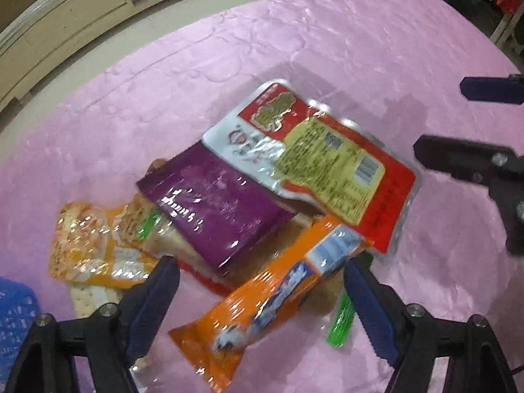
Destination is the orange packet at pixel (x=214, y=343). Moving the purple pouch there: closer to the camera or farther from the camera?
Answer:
Closer
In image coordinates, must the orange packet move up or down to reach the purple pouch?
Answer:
Up
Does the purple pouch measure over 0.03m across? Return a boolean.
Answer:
True
